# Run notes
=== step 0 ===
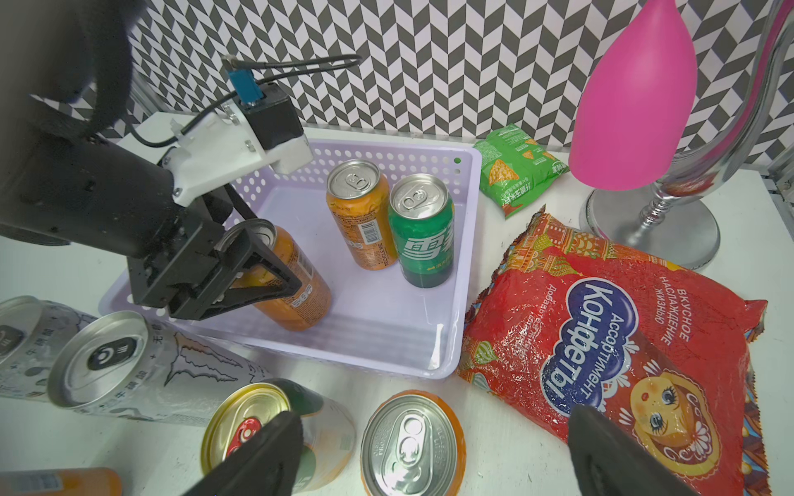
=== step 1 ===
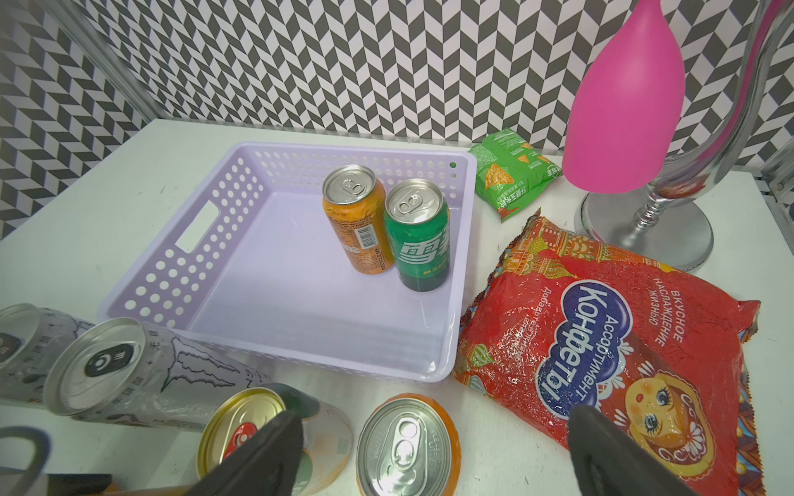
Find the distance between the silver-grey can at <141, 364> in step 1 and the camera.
167 mm.
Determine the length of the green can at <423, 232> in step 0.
122 mm.
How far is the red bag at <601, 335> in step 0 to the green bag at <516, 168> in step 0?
234 mm.
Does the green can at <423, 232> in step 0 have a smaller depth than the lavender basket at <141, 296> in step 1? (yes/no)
Yes.
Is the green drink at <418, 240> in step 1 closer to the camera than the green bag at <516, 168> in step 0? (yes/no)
Yes.
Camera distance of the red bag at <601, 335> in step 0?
250 mm.
